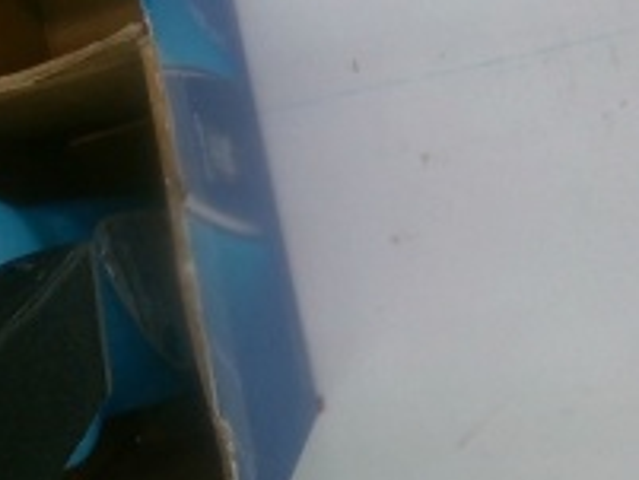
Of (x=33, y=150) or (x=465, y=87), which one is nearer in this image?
(x=33, y=150)

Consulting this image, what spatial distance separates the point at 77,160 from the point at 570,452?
27.5 cm

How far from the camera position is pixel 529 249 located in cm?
33.2

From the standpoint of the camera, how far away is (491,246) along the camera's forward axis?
13.12 inches

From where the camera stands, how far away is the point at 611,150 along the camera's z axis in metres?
0.33

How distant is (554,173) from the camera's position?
0.33 m

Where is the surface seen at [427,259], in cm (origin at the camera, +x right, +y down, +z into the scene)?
(5.3, 0.9, 33.7)

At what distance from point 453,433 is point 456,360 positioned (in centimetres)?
3.6

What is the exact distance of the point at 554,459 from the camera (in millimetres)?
333

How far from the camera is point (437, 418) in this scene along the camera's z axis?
1.112 feet

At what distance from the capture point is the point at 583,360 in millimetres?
330

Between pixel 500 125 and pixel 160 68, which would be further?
pixel 500 125

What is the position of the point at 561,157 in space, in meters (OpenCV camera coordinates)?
(0.116, -0.040, 0.328)

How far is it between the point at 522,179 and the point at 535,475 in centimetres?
14.4

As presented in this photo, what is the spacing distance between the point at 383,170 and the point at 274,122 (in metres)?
0.06

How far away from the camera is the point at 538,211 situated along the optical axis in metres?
0.33

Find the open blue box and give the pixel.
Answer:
(205, 163)
